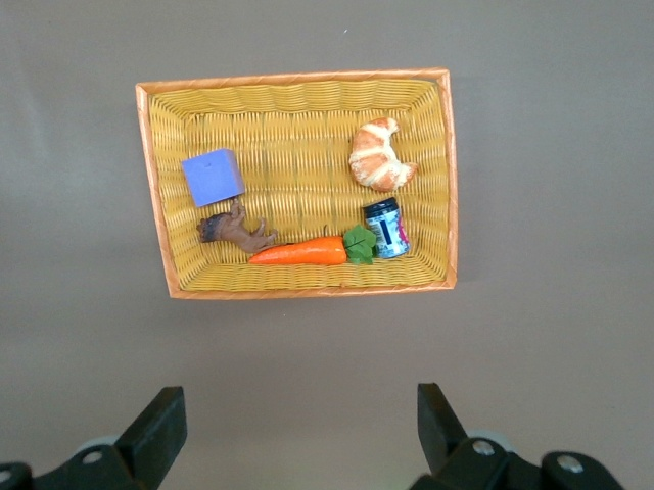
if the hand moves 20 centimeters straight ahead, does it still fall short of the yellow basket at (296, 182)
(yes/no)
Yes.

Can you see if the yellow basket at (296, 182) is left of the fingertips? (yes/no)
Yes.

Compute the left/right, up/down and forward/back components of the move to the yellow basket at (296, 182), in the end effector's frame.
Left by 3.2 centimeters, then up by 10.4 centimeters, then forward by 41.6 centimeters.

